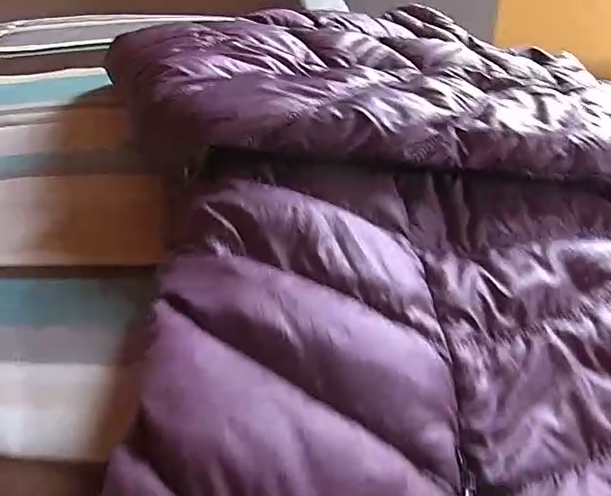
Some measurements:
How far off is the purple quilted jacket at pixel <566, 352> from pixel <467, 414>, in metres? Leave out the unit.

0.039

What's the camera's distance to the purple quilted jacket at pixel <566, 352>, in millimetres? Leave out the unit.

137

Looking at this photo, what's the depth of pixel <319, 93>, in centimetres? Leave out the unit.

21.3

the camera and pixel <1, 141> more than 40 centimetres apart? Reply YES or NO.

NO

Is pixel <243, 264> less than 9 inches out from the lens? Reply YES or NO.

YES

